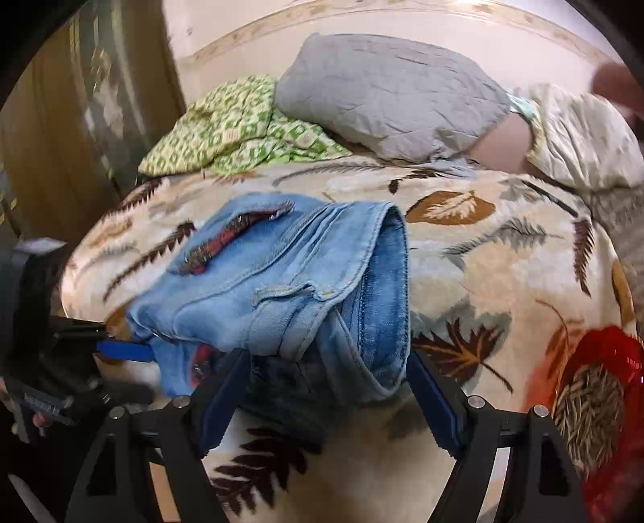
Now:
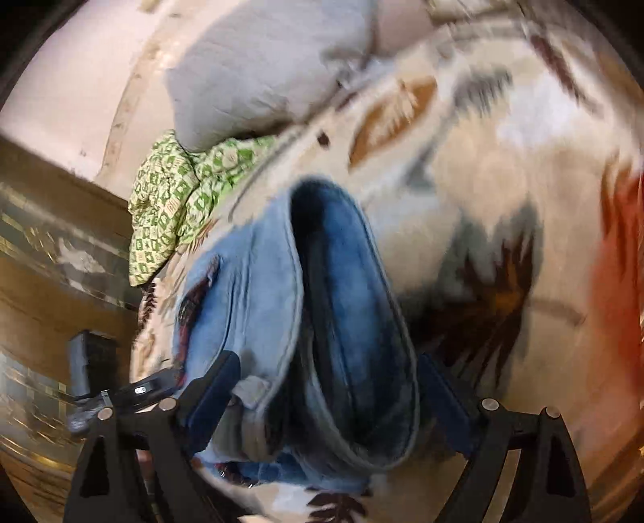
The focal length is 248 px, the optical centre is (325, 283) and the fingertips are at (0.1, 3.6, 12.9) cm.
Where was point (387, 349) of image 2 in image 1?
[393, 334]
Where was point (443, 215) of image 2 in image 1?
[460, 287]
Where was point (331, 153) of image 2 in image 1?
[394, 197]
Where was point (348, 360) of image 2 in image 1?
[365, 325]
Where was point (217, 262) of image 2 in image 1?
[289, 208]
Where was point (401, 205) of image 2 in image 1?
[440, 264]
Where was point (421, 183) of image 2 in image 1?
[455, 261]
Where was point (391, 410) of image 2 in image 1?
[384, 367]
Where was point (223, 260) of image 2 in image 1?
[294, 210]
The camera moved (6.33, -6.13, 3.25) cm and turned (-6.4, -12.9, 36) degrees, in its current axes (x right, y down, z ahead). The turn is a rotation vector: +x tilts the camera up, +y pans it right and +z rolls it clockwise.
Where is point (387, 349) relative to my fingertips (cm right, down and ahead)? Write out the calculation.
In image 1: (393, 334)
Lens distortion: small
Corrected for the turn = (393, 334) rotated by (6.4, 12.9, -36) degrees = (464, 239)
Disparity in y = 239 - 349 = -110 px
Pixels from centre = 239 - 283 = -44 px
Depth = (focal length * move down - pixels from centre * move ahead) / disparity = (248 * (-6.13) - (-44) * 3.25) / (-110) = (-1520.24 - (-143)) / (-110) = -1377.24 / (-110) = 12.5 cm
Right of the camera ≈ 3.2 cm
Down from the camera ≈ 3.5 cm
Offset = (right, down, depth) - fingertips = (3.2, 3.5, 12.5) - (0.1, 3.6, 12.9) = (3.1, -0.1, -0.4) cm
Would closing now pinch that exact spot? maybe
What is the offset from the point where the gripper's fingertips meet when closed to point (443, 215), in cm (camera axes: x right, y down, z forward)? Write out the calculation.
In image 1: (460, 287)
Lens distortion: too large to triangulate
Depth by eye ≈ 13.6 cm
Right of the camera ≈ 7.2 cm
Down from the camera ≈ -4.2 cm
Offset = (right, down, depth) - fingertips = (7.2, -4.2, 13.6) - (0.1, 3.6, 12.9) = (7.1, -7.8, 0.7) cm
Would closing now pinch that exact spot? no
